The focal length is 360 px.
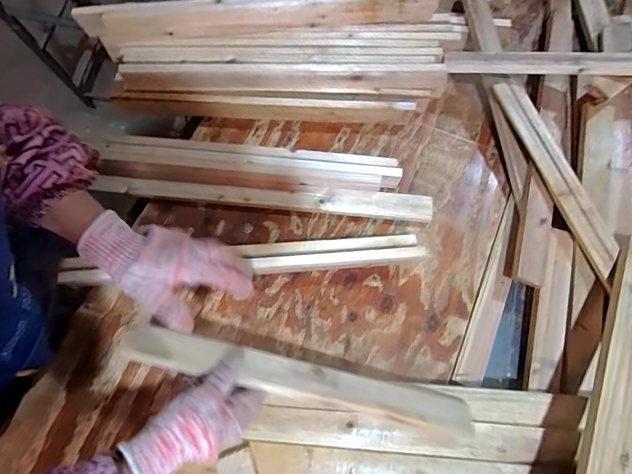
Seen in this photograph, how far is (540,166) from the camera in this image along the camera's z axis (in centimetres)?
54.0

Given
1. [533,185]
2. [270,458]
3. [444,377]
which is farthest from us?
[533,185]

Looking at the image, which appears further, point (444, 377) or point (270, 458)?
point (444, 377)

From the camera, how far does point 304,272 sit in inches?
20.85

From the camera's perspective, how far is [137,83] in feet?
1.869

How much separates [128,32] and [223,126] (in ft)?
0.610

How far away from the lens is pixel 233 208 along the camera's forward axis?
0.556 meters

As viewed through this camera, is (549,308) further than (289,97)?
No

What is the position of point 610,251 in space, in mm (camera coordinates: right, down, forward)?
(399, 20, 493)

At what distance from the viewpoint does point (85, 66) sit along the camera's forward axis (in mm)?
1316

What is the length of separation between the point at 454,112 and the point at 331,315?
0.400 m

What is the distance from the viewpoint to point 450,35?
57.6 centimetres

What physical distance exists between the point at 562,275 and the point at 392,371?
26.9cm

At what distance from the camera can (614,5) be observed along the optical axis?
0.689 meters

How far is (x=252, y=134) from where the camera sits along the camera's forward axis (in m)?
0.605

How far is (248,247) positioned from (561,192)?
17.77 inches

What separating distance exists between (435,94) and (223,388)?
541mm

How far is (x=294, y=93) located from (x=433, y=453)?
1.761 feet

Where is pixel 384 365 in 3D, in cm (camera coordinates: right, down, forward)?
(9.2, 17.4, 49.2)

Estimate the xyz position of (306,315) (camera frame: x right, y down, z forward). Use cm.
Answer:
(-1.3, 11.0, 51.2)

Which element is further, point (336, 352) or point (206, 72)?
point (206, 72)

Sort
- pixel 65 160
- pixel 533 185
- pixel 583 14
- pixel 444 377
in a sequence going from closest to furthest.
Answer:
pixel 65 160, pixel 444 377, pixel 533 185, pixel 583 14

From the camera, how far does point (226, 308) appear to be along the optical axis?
516mm
